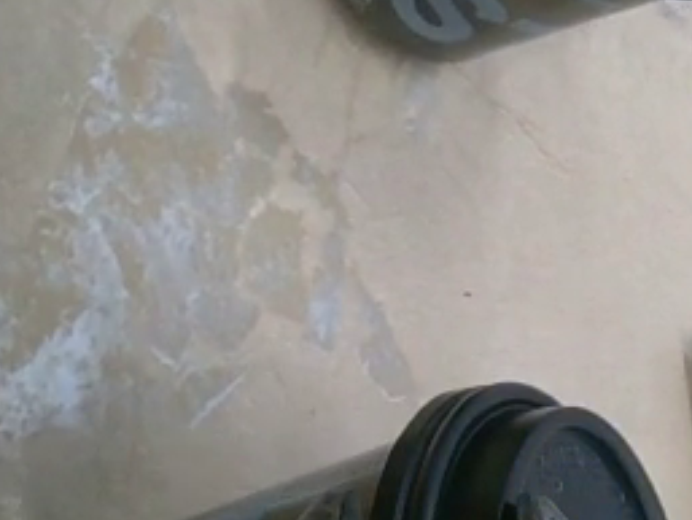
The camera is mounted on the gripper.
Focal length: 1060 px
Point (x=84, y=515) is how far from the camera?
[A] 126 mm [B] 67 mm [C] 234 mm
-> [C]
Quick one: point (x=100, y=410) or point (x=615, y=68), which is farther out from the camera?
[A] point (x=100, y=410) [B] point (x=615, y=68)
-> [B]
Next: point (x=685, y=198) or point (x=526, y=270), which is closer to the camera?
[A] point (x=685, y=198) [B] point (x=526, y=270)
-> [B]
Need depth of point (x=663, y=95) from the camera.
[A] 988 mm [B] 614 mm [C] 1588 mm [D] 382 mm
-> [D]
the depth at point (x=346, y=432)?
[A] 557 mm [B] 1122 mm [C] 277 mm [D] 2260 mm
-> [C]
